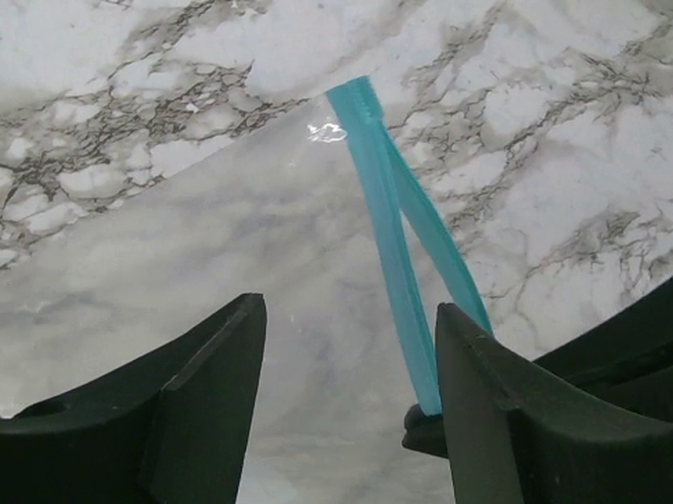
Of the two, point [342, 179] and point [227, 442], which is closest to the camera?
point [227, 442]

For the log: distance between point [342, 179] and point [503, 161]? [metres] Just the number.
0.14

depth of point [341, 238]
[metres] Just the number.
0.41

